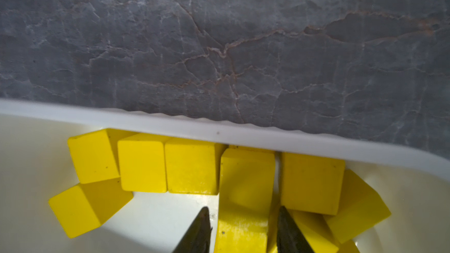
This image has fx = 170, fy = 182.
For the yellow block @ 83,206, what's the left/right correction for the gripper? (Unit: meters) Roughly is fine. 0.10 to the left
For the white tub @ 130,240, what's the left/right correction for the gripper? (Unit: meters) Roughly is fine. 0.10 to the left
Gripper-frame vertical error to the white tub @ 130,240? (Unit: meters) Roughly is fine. 0.06 down
